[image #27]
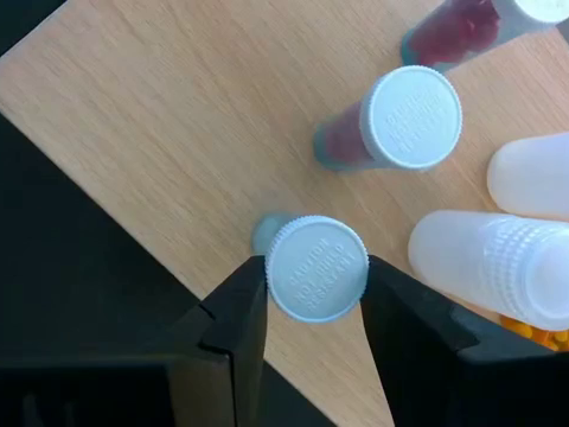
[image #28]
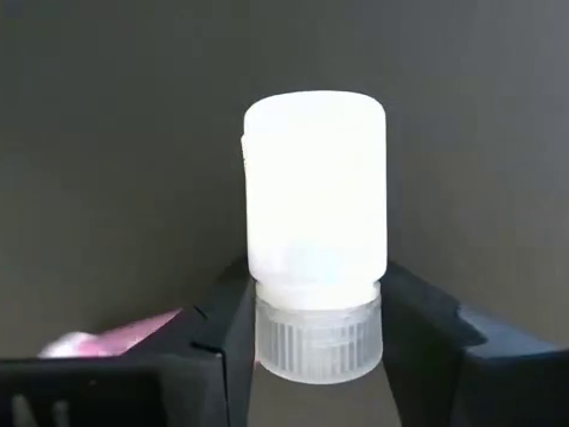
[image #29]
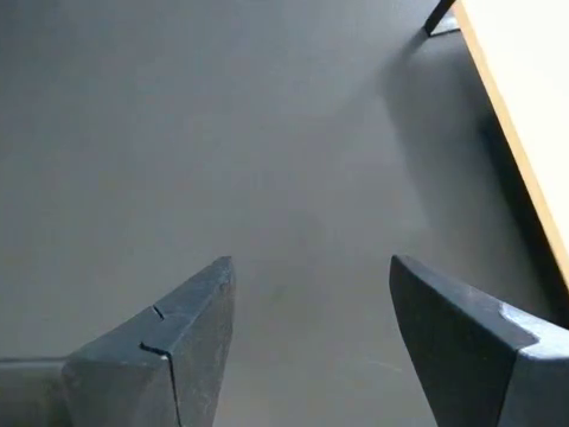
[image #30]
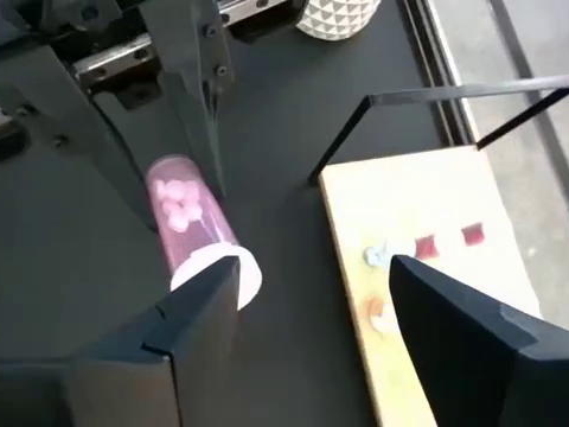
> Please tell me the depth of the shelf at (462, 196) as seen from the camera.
42.8 cm
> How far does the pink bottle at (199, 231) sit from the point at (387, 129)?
41.4 cm
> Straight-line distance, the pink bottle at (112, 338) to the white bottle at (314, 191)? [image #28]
8.8 cm
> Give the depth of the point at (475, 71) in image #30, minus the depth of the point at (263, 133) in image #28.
147.5 cm
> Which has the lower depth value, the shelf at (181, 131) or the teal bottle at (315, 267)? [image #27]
the teal bottle
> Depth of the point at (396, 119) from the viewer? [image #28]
12.8 cm
